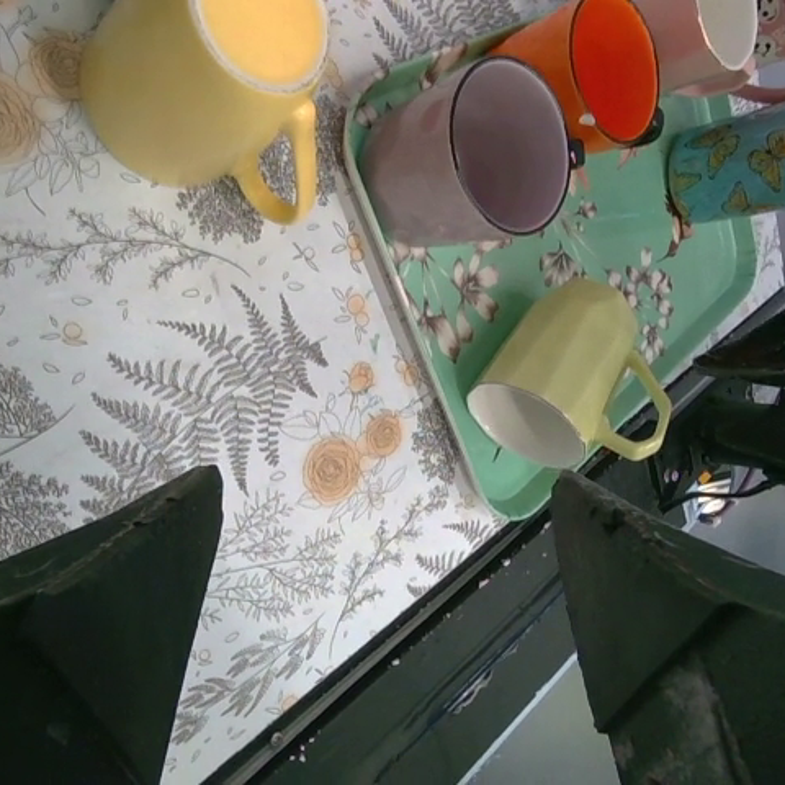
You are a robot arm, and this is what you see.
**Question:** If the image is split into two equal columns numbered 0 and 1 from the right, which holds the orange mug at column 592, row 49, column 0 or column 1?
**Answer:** column 0

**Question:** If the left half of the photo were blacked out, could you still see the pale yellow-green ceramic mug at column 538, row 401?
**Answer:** yes

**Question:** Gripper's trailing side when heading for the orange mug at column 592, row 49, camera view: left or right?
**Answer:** left

